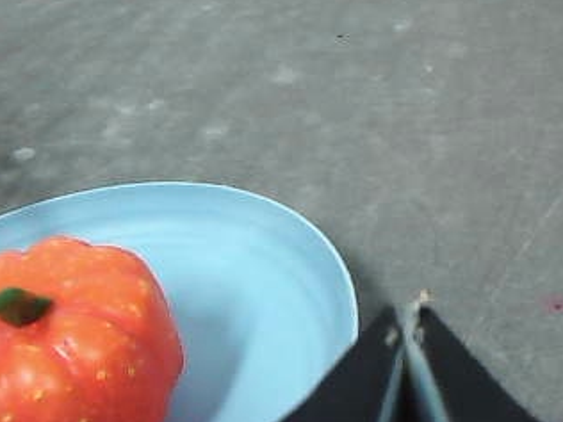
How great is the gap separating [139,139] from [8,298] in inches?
8.27

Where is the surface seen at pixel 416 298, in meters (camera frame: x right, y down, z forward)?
(0.051, 0.034, 0.306)

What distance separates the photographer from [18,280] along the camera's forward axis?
0.266m

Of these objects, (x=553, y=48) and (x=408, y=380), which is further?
(x=553, y=48)

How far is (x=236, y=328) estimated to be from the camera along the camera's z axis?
31.0cm

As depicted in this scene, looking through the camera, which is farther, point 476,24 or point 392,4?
point 392,4

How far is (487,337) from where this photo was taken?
28.2 cm

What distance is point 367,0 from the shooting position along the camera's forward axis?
1.782 feet

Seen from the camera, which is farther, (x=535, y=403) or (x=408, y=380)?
(x=535, y=403)

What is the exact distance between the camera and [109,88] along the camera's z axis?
0.502m

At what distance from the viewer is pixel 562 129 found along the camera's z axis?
1.227 feet

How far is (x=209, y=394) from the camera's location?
287 mm

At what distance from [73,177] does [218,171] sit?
0.075 metres

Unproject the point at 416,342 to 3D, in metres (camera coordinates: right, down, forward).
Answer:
(0.019, 0.019, 0.112)

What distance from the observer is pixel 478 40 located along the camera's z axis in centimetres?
46.6

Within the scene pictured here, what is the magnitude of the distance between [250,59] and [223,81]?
0.097ft

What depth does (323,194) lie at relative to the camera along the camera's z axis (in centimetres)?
37.1

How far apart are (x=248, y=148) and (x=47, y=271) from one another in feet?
0.551

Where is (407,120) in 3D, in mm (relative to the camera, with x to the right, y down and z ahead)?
(64, -47, 410)

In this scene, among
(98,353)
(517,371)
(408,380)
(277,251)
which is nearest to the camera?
(408,380)

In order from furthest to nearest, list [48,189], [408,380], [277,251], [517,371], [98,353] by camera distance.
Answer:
1. [48,189]
2. [277,251]
3. [517,371]
4. [98,353]
5. [408,380]

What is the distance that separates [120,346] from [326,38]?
1.019 feet
